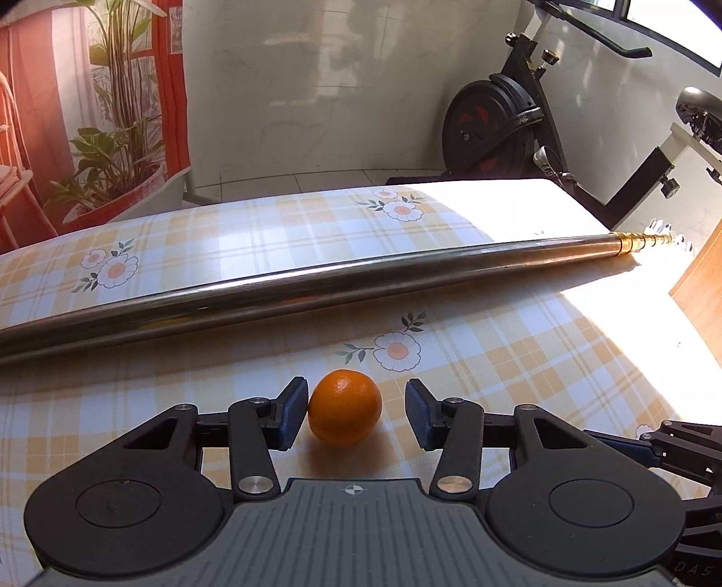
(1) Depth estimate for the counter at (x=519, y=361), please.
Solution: approximately 8.5 inches
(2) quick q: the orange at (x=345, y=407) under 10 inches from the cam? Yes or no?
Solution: yes
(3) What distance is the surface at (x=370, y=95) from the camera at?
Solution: approximately 44.6 inches
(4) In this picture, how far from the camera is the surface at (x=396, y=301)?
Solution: approximately 9.4 inches
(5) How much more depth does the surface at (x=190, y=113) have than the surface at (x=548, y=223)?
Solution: approximately 21.8 inches
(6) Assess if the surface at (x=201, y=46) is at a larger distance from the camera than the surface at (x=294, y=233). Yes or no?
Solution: yes
